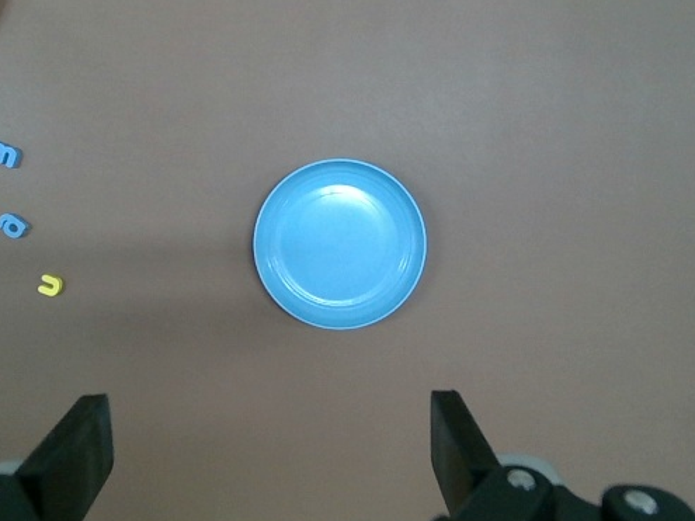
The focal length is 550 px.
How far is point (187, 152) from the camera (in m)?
0.643
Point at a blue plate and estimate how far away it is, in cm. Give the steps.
Pixel: (340, 233)
Endpoints: (254, 244), (426, 244)
Size in pixels = 426 − 254 = 172 px
Actual size ≈ 19.6 cm
Distance from the camera = focal length × actual size / size in pixels = 550 × 19.6 / 172 = 62.7 cm
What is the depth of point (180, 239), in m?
0.650
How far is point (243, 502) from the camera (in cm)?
67.0
